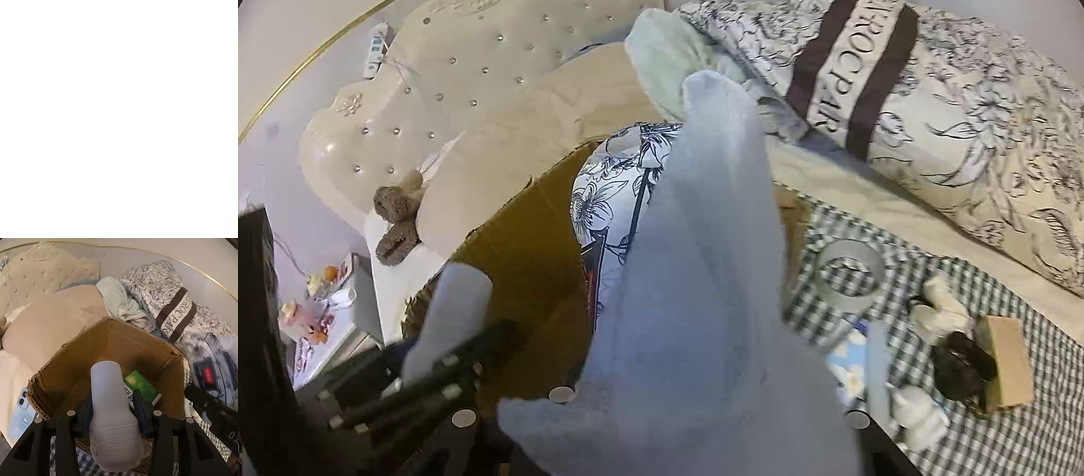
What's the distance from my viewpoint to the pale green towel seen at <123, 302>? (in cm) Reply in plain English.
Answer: Close to 52.2 centimeters.
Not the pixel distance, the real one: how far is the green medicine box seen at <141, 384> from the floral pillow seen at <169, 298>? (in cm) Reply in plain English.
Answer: Just about 42.4 centimeters.
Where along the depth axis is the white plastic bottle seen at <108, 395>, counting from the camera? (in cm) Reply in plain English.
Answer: It's about 8.4 centimeters away.
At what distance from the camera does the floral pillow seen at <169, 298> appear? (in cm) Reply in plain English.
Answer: Roughly 43.2 centimeters from the viewpoint.
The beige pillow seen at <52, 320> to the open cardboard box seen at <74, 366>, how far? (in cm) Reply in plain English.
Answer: The distance is about 20.9 centimeters.
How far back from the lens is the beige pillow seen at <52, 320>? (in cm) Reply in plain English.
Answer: Its depth is about 31.6 centimeters.
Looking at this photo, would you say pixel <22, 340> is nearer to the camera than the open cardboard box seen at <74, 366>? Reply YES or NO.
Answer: NO.
